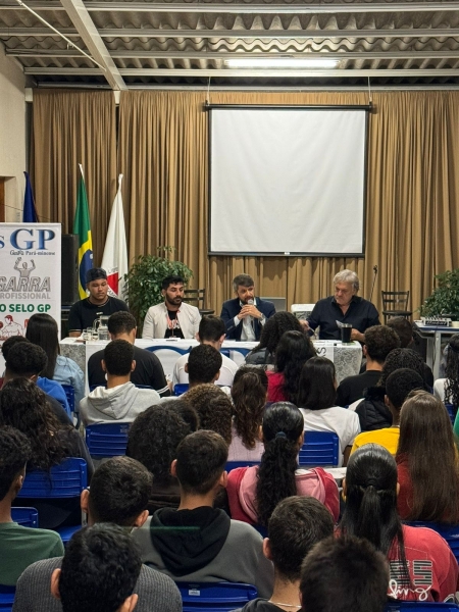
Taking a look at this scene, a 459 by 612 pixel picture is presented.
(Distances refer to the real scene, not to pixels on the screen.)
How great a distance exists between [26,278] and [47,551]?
5099mm

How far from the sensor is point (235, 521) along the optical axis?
253 cm

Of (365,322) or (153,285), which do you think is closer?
(365,322)

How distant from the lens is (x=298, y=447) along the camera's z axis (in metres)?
3.14

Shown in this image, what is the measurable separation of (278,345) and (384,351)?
0.64 m

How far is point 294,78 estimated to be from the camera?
38.9 feet

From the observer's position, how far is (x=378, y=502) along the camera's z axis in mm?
2418

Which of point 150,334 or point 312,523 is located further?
point 150,334

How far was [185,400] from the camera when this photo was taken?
3605 millimetres

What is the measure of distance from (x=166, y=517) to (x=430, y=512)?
972mm

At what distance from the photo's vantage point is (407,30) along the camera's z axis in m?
9.15

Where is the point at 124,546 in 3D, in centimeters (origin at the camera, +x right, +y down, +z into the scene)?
(-20, 47, 168)

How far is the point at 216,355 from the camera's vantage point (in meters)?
4.52

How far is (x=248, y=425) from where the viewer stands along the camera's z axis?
369cm

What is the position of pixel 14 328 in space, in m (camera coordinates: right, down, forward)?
(-1.82, 0.19, 7.30)

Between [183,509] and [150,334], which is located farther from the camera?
[150,334]

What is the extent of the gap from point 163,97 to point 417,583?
10189 millimetres

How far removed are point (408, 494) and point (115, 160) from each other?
9551 millimetres

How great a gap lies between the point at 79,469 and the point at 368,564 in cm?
195

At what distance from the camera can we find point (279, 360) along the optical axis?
4.79 meters

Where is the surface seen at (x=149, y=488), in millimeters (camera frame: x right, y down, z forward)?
(-225, 512, 2424)

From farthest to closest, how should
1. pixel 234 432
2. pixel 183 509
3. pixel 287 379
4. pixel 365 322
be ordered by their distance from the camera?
pixel 365 322 → pixel 287 379 → pixel 234 432 → pixel 183 509

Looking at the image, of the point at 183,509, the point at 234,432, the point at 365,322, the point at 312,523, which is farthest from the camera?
the point at 365,322
